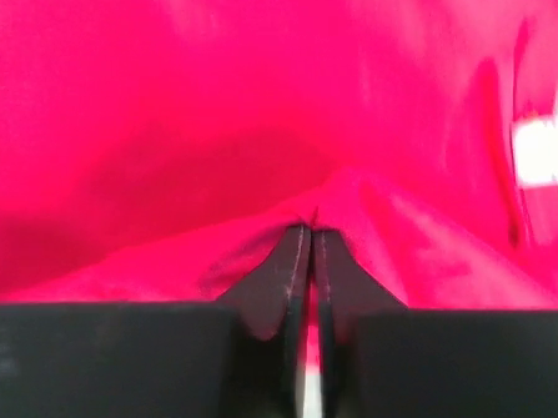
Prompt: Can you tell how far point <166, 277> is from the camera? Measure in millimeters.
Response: 242 millimeters

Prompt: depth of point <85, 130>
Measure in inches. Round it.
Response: 9 inches

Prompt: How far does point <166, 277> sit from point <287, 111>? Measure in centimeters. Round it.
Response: 10 centimeters

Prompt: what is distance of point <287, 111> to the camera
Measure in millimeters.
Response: 223 millimeters

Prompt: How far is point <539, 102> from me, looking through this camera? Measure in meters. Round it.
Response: 0.22 meters

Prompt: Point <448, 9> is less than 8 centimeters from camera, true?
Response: nope

